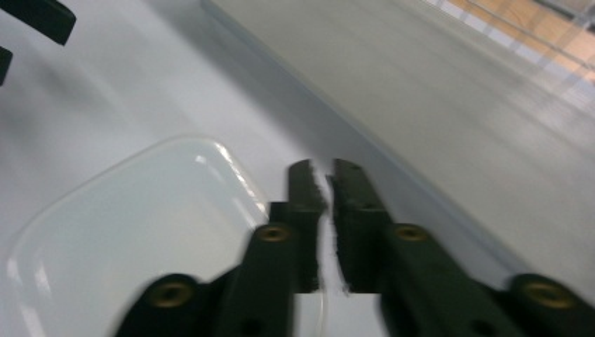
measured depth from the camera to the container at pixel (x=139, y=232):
20.6 cm
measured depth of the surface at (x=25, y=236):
20.3 cm
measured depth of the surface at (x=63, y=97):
25.6 cm
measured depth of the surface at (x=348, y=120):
24.0 cm
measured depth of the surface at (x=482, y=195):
20.2 cm
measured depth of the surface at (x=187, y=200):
21.7 cm
